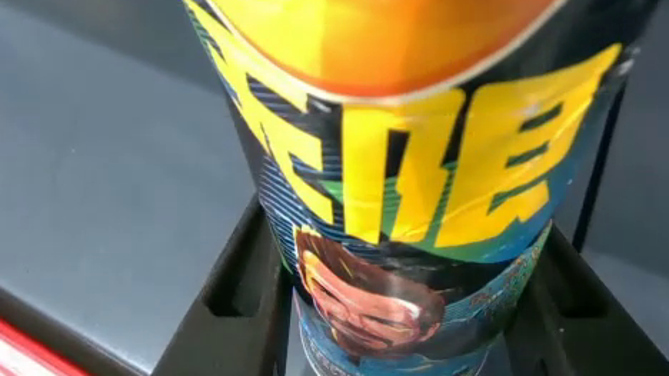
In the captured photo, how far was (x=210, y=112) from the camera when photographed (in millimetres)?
244

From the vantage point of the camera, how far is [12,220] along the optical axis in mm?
224

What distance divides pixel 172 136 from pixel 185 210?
44 mm

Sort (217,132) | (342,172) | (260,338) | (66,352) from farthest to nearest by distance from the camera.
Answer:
(217,132)
(66,352)
(260,338)
(342,172)

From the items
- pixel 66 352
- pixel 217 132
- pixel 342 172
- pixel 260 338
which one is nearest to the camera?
pixel 342 172

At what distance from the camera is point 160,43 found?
267 millimetres

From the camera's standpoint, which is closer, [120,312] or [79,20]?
[120,312]

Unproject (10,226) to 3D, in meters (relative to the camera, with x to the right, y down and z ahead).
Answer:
(-0.151, 0.018, 0.223)

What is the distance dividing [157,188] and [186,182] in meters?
0.014

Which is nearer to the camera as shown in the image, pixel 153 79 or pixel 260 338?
pixel 260 338

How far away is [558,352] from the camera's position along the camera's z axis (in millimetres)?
74

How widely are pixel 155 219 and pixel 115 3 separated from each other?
14.9cm

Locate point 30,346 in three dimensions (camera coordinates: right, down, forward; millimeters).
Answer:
(-119, 63, 188)

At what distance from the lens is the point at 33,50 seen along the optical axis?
273 mm

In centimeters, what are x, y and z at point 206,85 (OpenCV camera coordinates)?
(-6.8, -5.5, 25.1)

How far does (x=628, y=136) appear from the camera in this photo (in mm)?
214

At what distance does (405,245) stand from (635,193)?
0.183 metres

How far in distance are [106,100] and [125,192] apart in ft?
0.195

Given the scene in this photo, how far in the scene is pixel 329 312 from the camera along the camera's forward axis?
0.084 m

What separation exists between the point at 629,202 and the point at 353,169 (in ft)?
0.626

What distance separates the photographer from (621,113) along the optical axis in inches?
8.72

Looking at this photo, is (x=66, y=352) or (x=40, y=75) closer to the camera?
(x=66, y=352)

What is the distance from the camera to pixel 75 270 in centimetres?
20.9
